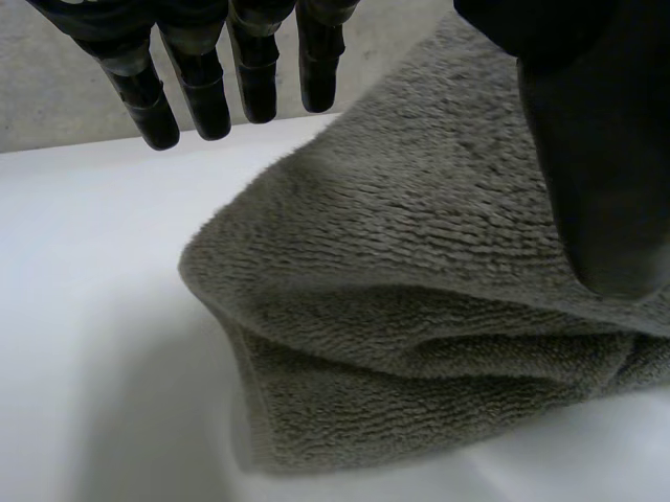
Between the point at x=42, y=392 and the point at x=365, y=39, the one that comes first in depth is the point at x=42, y=392.
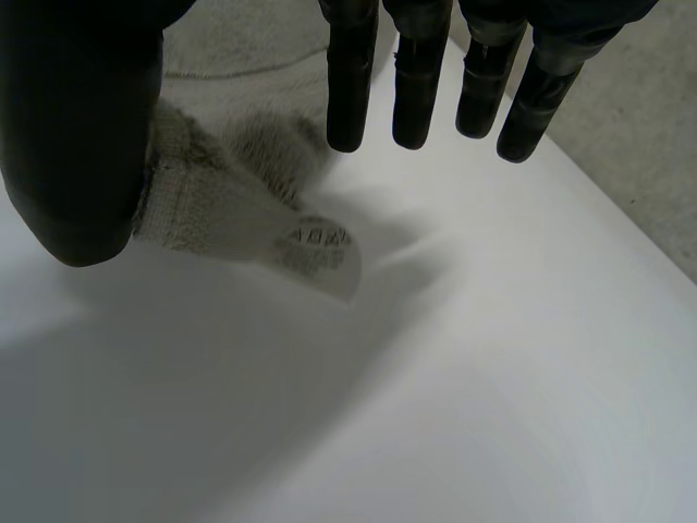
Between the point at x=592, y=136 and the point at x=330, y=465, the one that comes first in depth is the point at x=330, y=465.
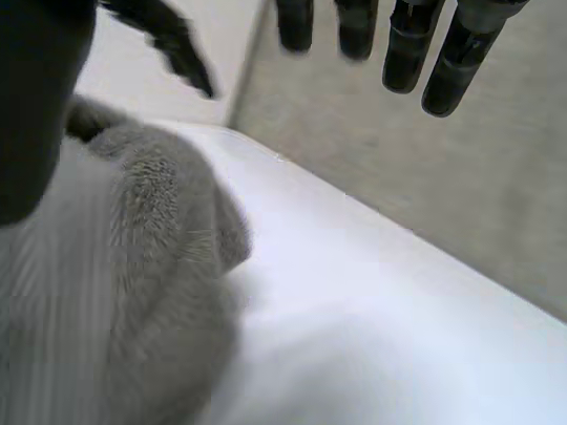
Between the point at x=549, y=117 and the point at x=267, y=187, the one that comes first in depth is the point at x=549, y=117.
